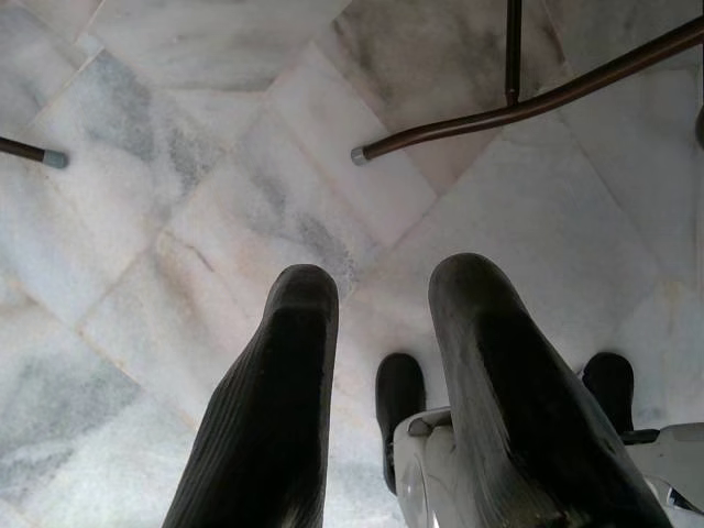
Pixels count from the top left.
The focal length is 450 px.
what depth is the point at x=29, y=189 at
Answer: It's roughly 0.694 m from the lens.
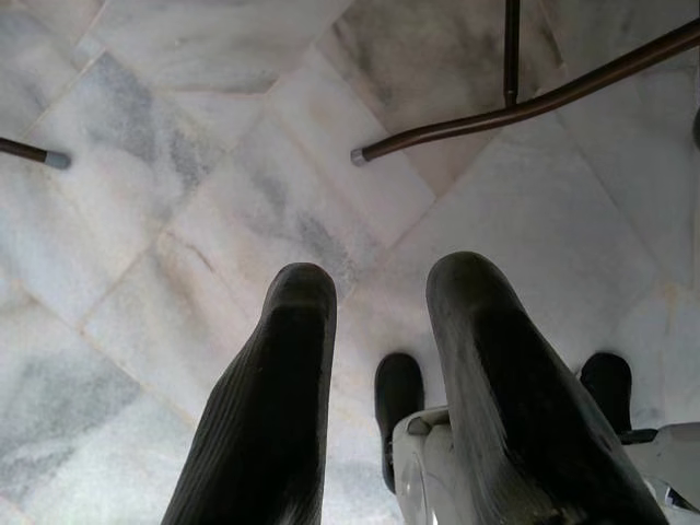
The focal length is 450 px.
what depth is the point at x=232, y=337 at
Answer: It's roughly 0.672 m from the lens.
